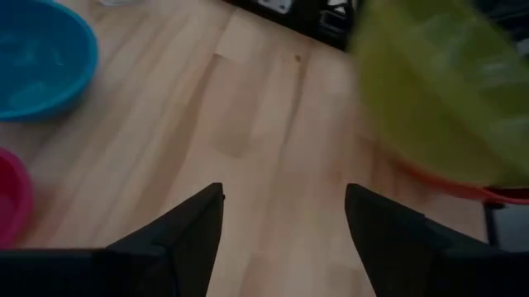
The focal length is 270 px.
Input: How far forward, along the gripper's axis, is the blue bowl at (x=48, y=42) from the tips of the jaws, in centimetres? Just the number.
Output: 23.7
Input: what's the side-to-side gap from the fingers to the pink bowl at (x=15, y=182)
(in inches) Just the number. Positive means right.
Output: -9.4
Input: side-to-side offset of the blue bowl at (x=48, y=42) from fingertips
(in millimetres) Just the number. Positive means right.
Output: -267
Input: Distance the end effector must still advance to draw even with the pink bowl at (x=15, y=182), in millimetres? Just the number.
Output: 119
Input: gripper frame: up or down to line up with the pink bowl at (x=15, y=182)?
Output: down
